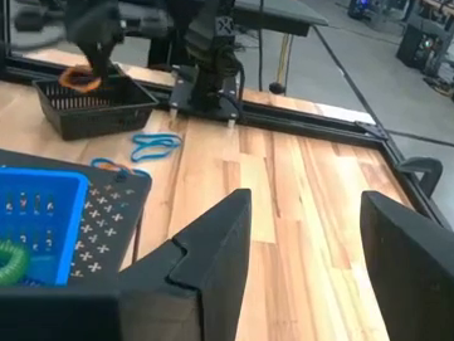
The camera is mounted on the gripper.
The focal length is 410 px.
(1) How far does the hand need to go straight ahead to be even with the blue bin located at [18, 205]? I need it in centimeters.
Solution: 11.1 cm
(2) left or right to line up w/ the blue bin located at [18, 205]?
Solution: left
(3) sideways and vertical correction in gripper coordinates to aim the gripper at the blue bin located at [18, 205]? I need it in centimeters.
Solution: 16.1 cm left, 6.6 cm down
